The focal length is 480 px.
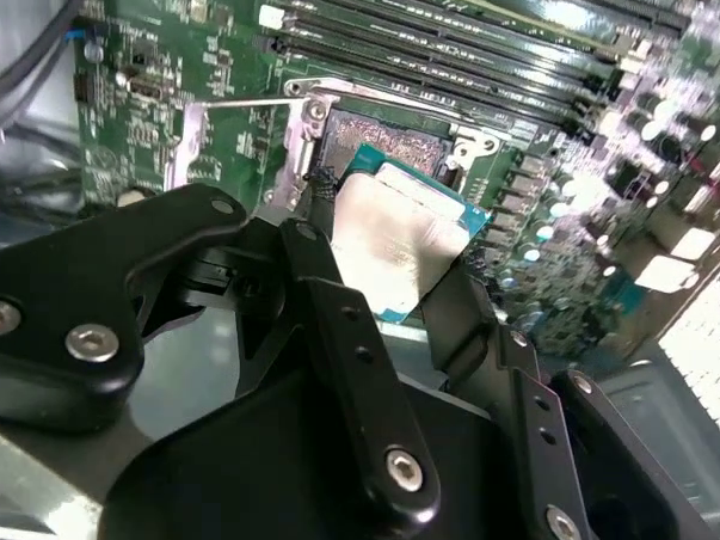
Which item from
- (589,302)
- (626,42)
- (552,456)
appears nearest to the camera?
(552,456)

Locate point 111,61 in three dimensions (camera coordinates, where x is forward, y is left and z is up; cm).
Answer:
(20.5, 10.9, 9.2)

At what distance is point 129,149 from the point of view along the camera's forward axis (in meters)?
0.229

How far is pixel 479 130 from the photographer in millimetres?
221

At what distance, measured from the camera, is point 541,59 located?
0.659 feet

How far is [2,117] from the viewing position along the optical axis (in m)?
0.167

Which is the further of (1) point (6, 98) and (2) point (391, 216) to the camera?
(1) point (6, 98)

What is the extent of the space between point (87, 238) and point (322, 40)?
0.506 ft

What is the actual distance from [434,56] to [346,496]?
0.615 ft

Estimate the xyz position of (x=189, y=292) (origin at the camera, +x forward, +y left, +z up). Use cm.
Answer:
(10.1, 3.7, -0.5)

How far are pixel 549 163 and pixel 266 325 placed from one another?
17.8cm

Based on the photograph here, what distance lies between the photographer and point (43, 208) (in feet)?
0.868

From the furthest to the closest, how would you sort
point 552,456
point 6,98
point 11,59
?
point 11,59 > point 6,98 > point 552,456

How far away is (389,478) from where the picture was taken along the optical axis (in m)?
0.059

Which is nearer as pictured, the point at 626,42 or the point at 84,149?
the point at 626,42

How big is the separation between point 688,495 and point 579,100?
171 millimetres

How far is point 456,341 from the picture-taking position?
0.133 meters

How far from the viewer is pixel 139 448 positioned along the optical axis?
0.062 m

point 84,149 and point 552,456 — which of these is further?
point 84,149

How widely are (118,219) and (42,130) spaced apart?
20.6 centimetres

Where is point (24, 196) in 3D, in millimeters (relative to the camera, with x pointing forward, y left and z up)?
(255, 185, 40)

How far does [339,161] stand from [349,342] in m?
0.161

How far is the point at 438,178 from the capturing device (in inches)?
9.15
